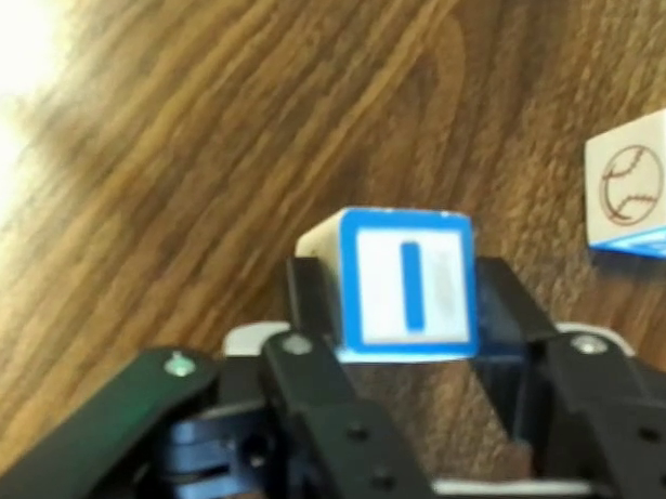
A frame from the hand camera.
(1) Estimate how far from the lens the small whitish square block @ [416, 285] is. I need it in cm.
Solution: 16.3 cm.
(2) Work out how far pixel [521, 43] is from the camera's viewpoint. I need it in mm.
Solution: 229 mm.
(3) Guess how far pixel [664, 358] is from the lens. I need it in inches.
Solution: 9.1 in.
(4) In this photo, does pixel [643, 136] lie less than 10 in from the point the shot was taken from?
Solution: Yes.
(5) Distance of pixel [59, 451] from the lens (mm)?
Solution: 97 mm.
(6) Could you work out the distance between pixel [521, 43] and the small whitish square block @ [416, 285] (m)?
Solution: 0.099 m.
